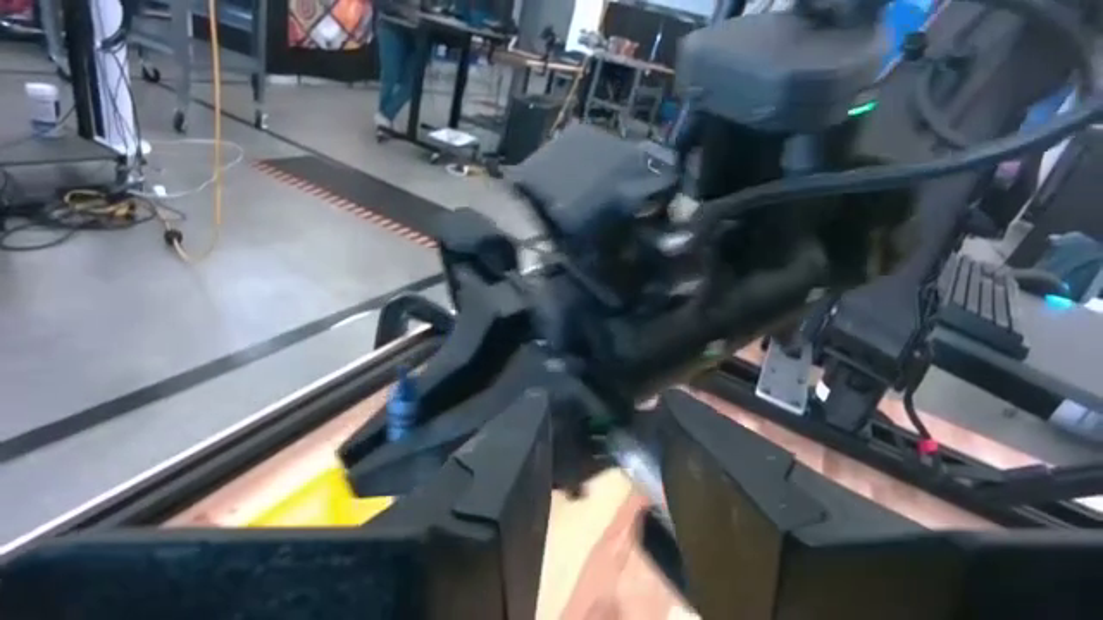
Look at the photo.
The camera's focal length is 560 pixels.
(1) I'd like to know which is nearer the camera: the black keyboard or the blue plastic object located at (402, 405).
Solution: blue plastic object
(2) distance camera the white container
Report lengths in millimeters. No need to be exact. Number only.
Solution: 2496
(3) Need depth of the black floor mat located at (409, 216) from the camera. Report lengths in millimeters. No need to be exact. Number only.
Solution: 3130
